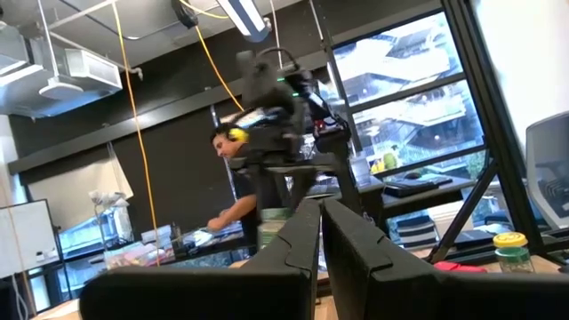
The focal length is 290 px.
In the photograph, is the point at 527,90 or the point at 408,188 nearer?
the point at 408,188

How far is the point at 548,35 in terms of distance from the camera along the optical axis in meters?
2.41

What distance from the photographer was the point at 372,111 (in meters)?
3.31

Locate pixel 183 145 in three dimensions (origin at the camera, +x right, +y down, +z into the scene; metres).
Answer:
(-1.210, -0.211, 3.362)

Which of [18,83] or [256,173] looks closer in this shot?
[256,173]

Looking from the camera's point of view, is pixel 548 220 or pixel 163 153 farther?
pixel 163 153

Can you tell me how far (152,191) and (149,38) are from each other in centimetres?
175.5

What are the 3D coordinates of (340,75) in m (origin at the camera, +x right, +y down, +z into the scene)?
(0.629, -1.030, 3.351)

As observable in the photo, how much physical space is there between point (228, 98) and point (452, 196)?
8.943ft

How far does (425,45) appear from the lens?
321.3 centimetres

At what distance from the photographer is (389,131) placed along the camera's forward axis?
3.28 m

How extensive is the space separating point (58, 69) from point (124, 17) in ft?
2.88

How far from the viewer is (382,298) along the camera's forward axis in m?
0.05

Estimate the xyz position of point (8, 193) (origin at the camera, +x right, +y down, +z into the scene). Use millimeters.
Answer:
(-3590, 386, 3673)

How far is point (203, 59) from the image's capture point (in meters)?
3.40

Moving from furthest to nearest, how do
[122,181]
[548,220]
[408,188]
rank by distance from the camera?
[122,181]
[548,220]
[408,188]

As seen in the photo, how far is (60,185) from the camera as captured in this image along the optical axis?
3.62 meters

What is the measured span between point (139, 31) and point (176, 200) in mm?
1915

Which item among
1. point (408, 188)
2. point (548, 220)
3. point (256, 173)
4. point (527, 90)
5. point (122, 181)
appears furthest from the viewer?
point (122, 181)

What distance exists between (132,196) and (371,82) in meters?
3.12

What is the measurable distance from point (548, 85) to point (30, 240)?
5709mm

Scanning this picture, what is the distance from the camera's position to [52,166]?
3.65 meters

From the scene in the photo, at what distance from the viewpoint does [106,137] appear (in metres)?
3.54
